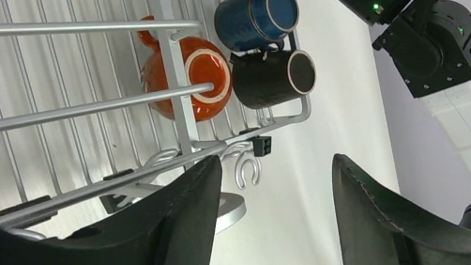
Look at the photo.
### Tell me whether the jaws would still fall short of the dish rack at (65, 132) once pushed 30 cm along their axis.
no

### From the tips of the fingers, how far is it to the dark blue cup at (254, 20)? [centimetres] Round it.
around 26 cm

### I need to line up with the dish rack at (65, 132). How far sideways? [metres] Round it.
left: 0.19 m

